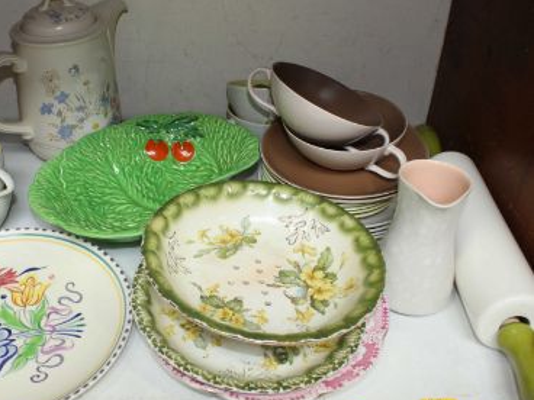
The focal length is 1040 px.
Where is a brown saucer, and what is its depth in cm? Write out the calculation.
Position in the image: (333, 178)
Endpoints: (263, 160), (427, 157)
Span in pixels = √((427 - 263)² + (160 - 157)²) = 164 px
Real span ≈ 18.2 cm
Depth = focal length × real span / span in pixels = 1040 × 18.2 / 164 = 115.4 cm
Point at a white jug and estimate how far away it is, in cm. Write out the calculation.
Position in the image: (58, 73)
Endpoints: (29, 147), (87, 6)
Span in pixels = √((87 - 29)² + (147 - 6)²) = 152 px
Real span ≈ 18.1 cm
Depth = focal length × real span / span in pixels = 1040 × 18.1 / 152 = 123.8 cm
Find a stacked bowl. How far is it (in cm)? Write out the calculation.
Position in the image: (260, 292)
Endpoints: (144, 260), (385, 326)
Span in pixels = √((385 - 144)² + (326 - 260)²) = 250 px
Real span ≈ 25.0 cm
Depth = focal length × real span / span in pixels = 1040 × 25.0 / 250 = 104.0 cm
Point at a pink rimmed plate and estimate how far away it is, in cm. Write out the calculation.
Position in the image: (311, 390)
Endpoints: (180, 381), (380, 347)
Span in pixels = √((380 - 180)² + (381 - 347)²) = 203 px
Real span ≈ 19.7 cm
Depth = focal length × real span / span in pixels = 1040 × 19.7 / 203 = 100.9 cm
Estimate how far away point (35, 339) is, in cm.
106.9
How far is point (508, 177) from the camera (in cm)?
113.2
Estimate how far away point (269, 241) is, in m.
1.09
